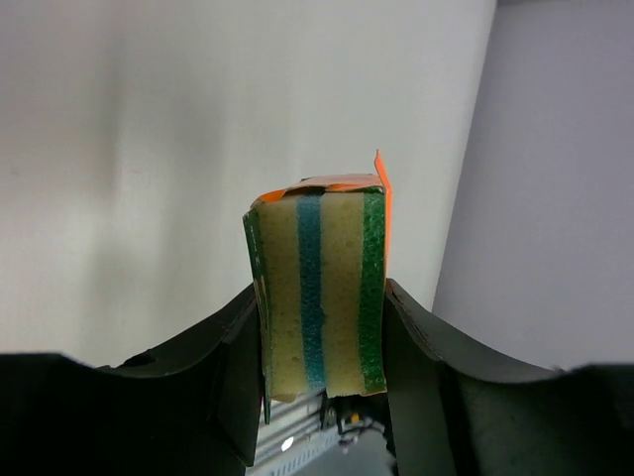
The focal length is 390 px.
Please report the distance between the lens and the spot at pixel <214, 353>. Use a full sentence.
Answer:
In this image, the depth of the spot at pixel <214, 353> is roughly 79 mm.
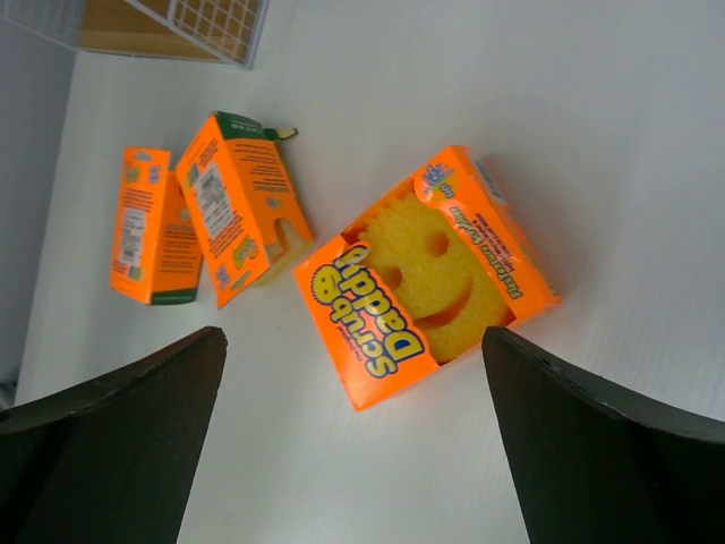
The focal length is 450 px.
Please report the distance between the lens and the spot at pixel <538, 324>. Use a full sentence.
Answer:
In this image, the depth of the spot at pixel <538, 324> is roughly 254 mm.
